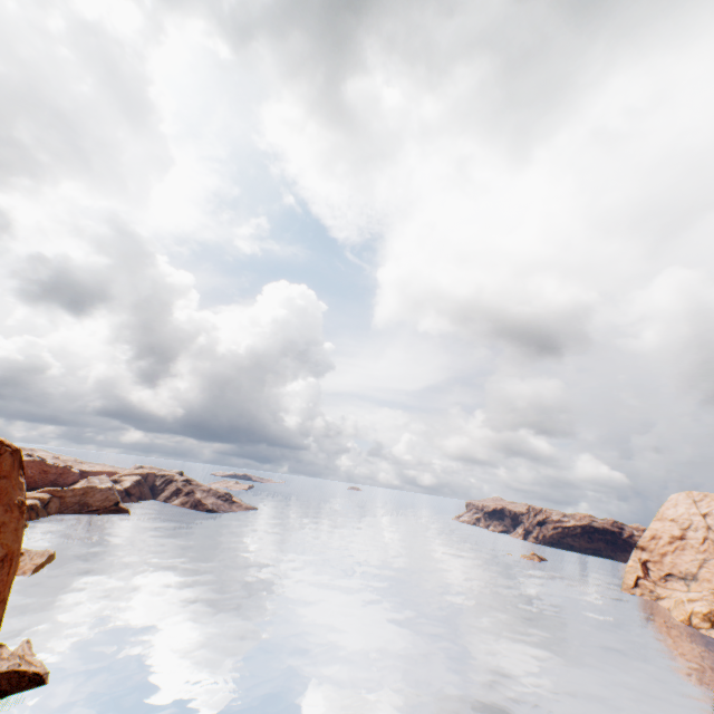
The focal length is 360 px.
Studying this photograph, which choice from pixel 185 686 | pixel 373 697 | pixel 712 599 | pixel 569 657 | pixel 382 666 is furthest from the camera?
pixel 712 599

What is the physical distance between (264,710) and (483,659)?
97.2 feet

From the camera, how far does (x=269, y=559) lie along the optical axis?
7775cm

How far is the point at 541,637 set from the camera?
184 ft

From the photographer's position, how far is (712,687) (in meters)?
47.2

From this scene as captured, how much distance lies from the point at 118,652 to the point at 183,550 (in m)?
41.5

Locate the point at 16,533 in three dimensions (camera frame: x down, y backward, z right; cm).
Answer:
(1947, -3931, -3753)

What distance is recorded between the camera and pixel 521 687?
134ft

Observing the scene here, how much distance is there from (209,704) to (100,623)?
20.6 m

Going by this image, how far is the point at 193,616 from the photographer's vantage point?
155ft

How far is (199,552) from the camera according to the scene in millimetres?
75500

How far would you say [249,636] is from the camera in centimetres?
4400

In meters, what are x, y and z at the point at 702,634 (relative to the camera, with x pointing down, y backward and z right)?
(52.71, -67.88, 65.65)

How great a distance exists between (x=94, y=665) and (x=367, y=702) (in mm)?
26678

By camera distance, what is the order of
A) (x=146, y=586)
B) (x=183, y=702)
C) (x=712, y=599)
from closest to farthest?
(x=183, y=702) < (x=146, y=586) < (x=712, y=599)

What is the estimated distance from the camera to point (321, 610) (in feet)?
179

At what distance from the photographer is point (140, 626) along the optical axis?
1683 inches

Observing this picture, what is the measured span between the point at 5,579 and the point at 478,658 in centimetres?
5556

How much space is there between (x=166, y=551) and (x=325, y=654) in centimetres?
4719

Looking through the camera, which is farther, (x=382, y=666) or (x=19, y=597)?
(x=19, y=597)

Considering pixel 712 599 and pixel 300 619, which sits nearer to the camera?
pixel 300 619

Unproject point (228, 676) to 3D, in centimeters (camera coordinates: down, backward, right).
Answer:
(3190, -3562, -1286)

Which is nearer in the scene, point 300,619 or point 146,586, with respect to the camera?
point 300,619
